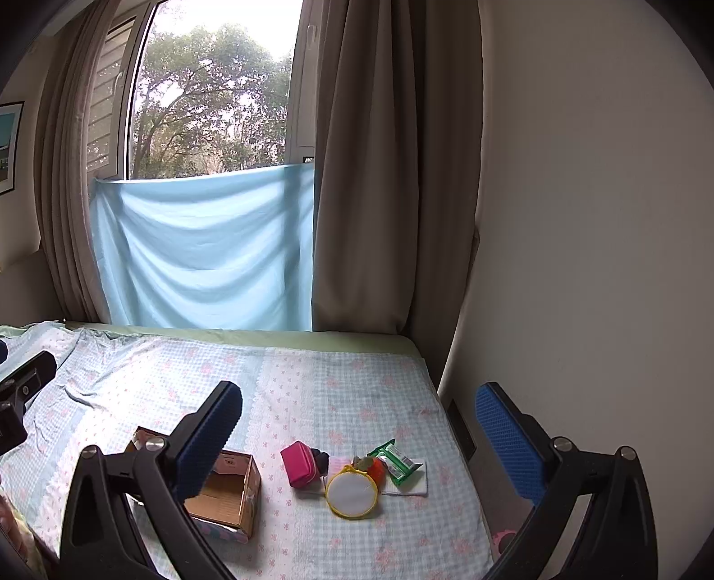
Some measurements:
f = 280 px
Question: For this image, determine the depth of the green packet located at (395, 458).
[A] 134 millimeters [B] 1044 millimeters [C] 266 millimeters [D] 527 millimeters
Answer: D

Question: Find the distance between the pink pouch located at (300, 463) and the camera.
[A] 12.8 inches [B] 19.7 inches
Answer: B

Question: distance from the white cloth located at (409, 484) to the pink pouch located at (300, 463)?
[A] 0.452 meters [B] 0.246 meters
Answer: B

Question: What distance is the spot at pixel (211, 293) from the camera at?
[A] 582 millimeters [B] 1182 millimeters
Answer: B

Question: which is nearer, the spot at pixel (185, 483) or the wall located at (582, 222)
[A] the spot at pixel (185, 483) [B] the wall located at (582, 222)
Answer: A

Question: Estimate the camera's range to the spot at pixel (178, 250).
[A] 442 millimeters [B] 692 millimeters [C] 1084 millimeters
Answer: C

